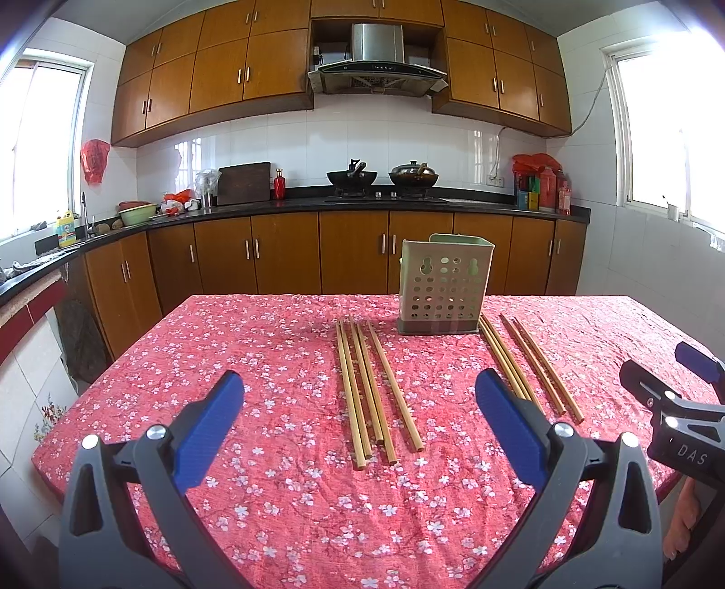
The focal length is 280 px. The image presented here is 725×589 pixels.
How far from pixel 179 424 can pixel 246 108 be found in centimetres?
203.0

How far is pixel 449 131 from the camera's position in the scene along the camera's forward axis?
1.797 metres

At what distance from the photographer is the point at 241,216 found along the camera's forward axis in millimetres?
1396

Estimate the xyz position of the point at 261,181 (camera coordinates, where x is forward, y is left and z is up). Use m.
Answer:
(1.793, 0.717, 0.825)

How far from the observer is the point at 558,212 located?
5.297 feet

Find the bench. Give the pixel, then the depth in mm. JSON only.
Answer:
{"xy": [226, 345], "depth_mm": 375}

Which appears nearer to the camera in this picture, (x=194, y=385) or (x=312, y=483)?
(x=312, y=483)

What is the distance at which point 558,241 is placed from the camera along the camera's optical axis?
1562 millimetres

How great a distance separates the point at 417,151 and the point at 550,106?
3.890 feet

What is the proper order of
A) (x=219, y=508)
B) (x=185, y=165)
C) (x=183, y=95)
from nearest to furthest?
(x=219, y=508), (x=183, y=95), (x=185, y=165)

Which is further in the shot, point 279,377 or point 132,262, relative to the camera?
point 132,262

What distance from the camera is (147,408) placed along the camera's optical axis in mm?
232

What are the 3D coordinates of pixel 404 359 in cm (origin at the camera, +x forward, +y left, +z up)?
(35.8, -5.7, -8.3)

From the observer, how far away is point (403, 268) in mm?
393

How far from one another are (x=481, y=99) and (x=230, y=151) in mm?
1840

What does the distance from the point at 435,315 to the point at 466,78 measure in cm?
183.1

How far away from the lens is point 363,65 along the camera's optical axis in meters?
1.219

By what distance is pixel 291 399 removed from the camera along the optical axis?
11.10 inches

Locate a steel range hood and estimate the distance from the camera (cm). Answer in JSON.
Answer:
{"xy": [376, 59], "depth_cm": 131.9}

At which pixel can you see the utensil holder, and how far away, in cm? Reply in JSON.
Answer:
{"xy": [445, 288], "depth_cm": 38.9}
